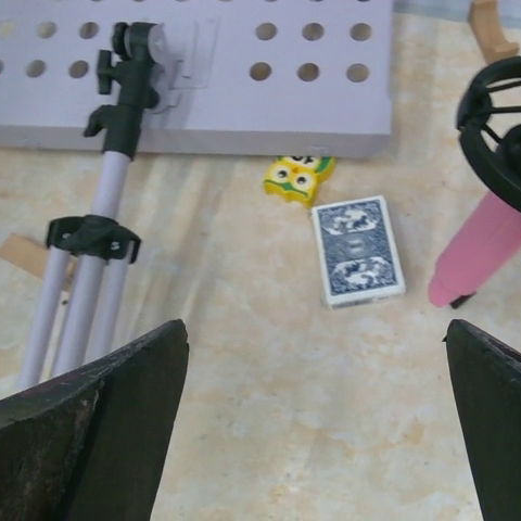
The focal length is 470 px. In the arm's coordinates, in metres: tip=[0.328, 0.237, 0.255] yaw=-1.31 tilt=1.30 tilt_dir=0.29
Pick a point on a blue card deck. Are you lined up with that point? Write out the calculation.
Blue card deck: at (358, 255)
Spot straight below the gripper: (345, 417)
Offset right in the image ≈ 0.013 m
Offset up in the image ≈ 0.126 m
Image right, in the arm's axes = (cos(yaw), sin(yaw)) = (cos(-1.31), sin(-1.31)) = (0.258, -0.966)
Image up, in the arm's axes = (-sin(yaw), cos(yaw)) = (0.966, 0.258)
Move = offset right × image right + offset up × image up = 0.013 × (0.258, -0.966) + 0.126 × (0.966, 0.258) = (0.125, 0.020) m
Goal = tip + move = (0.328, 0.237) + (0.125, 0.020) = (0.453, 0.257) m
Distance to move = √(0.125² + 0.020²) = 0.127 m
Lined up (within 0.02 m)? 0.127 ≥ 0.02, so no
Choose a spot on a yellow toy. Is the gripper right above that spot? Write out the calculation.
Yellow toy: at (299, 173)
Spot straight below the gripper: (345, 417)
Offset right in the image ≈ -0.038 m
Offset up in the image ≈ 0.209 m
Image right, in the arm's axes = (cos(yaw), sin(yaw)) = (cos(-1.31), sin(-1.31)) = (0.258, -0.966)
Image up, in the arm's axes = (-sin(yaw), cos(yaw)) = (0.966, 0.258)
Move = offset right × image right + offset up × image up = -0.038 × (0.258, -0.966) + 0.209 × (0.966, 0.258) = (0.192, 0.091) m
Goal = tip + move = (0.328, 0.237) + (0.192, 0.091) = (0.520, 0.328) m
Distance to move = √(0.192² + 0.091²) = 0.212 m
Lined up (within 0.02 m)? 0.212 ≥ 0.02, so no
